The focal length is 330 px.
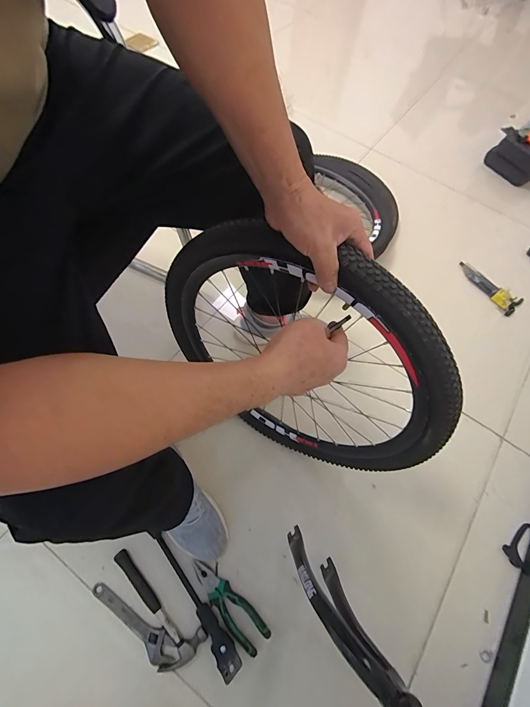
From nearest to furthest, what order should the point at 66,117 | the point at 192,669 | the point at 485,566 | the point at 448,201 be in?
the point at 66,117
the point at 192,669
the point at 485,566
the point at 448,201

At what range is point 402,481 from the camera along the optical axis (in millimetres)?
772

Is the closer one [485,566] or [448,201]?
[485,566]

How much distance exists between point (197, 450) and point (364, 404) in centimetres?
39.5

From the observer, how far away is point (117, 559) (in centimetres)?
65.3

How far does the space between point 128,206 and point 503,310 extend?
103.3cm

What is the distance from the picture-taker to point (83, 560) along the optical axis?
64.9 centimetres

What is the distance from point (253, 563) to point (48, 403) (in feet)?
2.03

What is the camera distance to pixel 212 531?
0.66m

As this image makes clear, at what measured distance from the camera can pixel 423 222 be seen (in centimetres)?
116.8

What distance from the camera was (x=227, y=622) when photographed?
62.0 centimetres

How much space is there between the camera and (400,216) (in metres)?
1.14

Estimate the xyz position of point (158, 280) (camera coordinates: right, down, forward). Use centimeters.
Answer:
(-30.9, -21.2, 96.8)

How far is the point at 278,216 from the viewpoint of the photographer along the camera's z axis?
0.37m

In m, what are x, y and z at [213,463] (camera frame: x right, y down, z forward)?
(-0.115, 0.247, 0.749)

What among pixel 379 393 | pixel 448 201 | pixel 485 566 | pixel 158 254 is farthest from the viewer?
pixel 448 201

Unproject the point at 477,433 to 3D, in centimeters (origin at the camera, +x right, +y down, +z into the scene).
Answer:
(52.6, 19.7, 82.7)

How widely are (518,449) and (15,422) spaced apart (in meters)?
0.99

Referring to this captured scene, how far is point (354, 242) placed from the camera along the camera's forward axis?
38.6cm

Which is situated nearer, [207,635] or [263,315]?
[207,635]

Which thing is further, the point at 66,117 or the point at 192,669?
the point at 192,669

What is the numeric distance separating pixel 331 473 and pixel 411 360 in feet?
1.47

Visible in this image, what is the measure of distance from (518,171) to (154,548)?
5.289 ft
